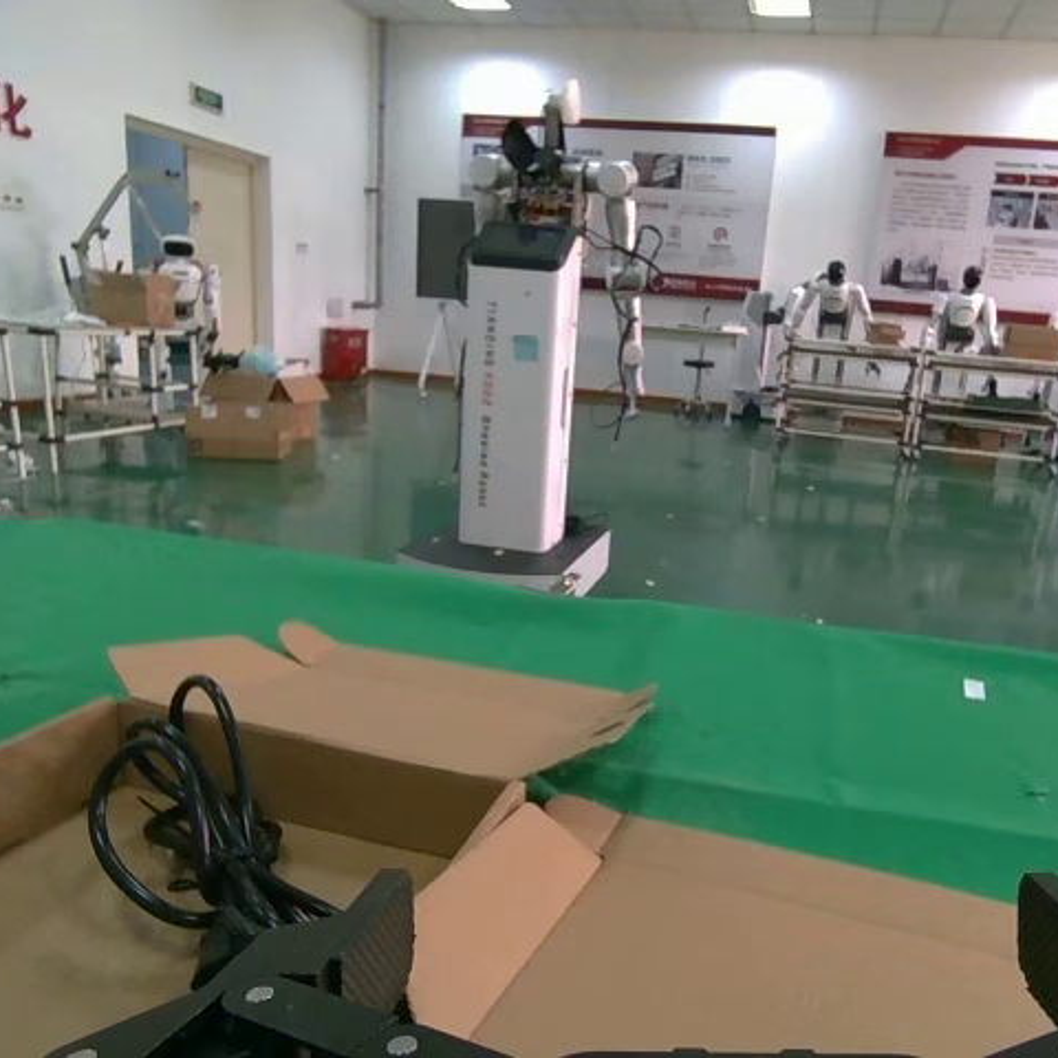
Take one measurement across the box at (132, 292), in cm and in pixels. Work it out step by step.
Real size ≈ 28.4 cm
Opposite edges: (131, 326), (134, 273)
Size in the image = √((134 − 131)² + (326 − 273)²) = 53 px
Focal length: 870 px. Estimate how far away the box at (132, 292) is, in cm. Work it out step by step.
Depth = focal length × real size ÷ size in the image = 870 × 28.4 ÷ 53 = 466.2 cm
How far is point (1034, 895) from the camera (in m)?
0.147
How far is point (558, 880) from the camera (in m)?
0.404
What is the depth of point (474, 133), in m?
6.756
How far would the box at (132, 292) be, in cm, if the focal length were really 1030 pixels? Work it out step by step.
Depth = focal length × real size ÷ size in the image = 1030 × 28.4 ÷ 53 = 551.9 cm
